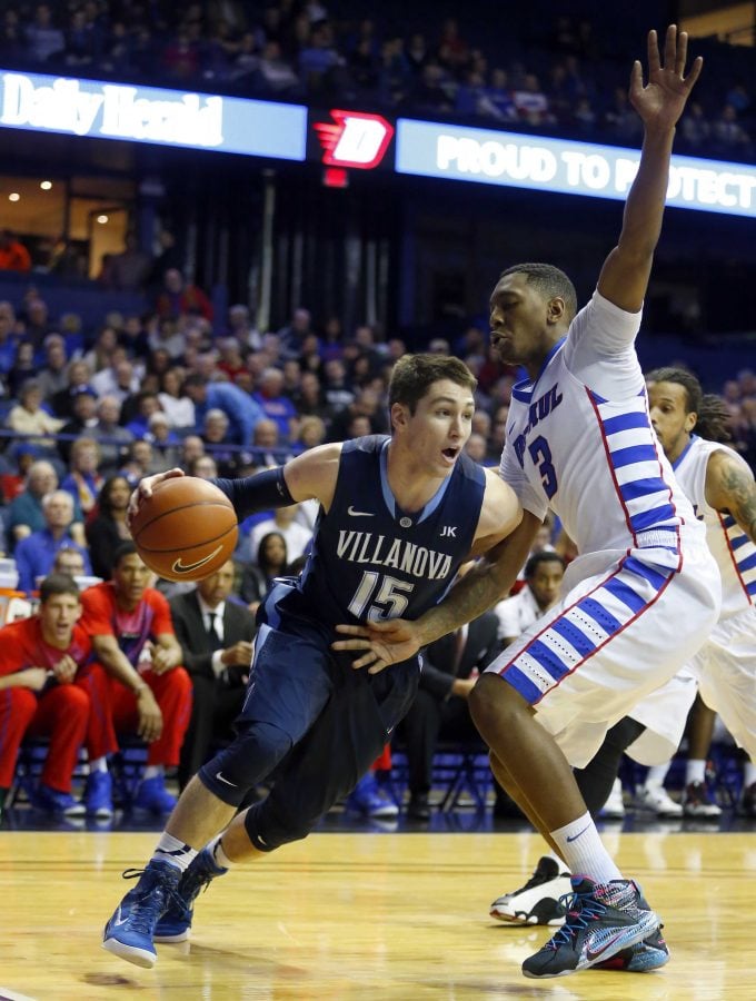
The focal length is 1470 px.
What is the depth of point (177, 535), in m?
3.986
